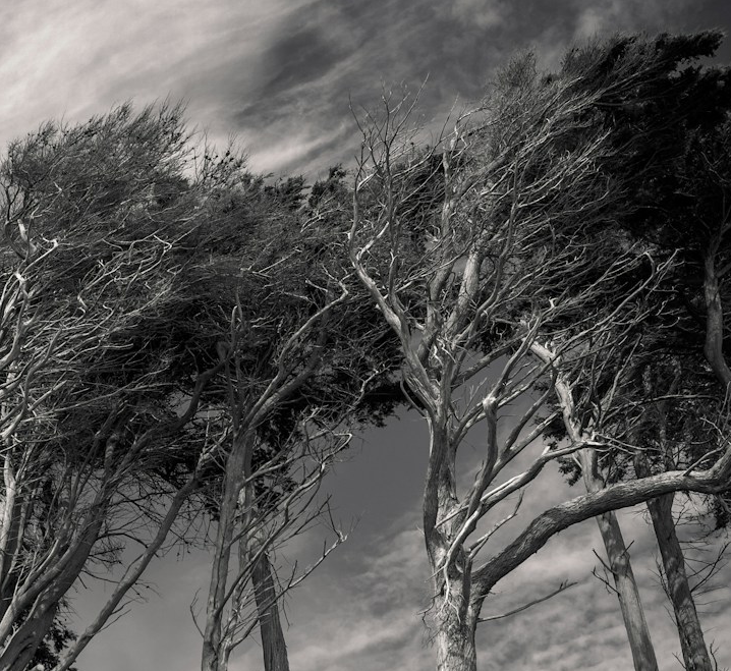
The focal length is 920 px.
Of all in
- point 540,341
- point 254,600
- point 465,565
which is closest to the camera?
point 465,565

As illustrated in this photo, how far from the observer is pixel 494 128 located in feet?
42.7

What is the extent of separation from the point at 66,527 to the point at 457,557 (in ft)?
30.8

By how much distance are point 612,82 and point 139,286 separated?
8.78m

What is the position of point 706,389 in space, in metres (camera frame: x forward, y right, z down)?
(17.46, 6.36, 1.03)

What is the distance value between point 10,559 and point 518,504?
36.6 ft

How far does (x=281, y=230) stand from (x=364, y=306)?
2.09 m

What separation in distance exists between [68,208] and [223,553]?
6688mm

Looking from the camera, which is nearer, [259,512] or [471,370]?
[471,370]

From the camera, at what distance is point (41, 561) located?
17.5 meters

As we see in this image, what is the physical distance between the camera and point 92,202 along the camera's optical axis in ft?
52.6

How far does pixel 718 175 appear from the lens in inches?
628

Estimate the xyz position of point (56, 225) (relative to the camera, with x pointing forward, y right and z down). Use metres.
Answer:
(16.10, -5.48, -1.94)

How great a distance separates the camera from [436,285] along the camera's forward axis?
1251 cm

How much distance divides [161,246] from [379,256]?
474 cm

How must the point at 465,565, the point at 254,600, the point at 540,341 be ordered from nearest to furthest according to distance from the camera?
the point at 465,565 < the point at 540,341 < the point at 254,600

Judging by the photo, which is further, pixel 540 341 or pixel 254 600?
pixel 254 600

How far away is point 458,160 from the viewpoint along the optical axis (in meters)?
13.3

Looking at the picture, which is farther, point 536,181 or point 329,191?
point 329,191

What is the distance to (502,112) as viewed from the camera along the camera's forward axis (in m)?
13.0

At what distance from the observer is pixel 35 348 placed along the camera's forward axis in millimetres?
15636

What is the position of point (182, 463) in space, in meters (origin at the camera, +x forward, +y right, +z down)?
(18.99, -3.86, 2.71)

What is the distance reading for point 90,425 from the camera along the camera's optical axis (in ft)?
59.8
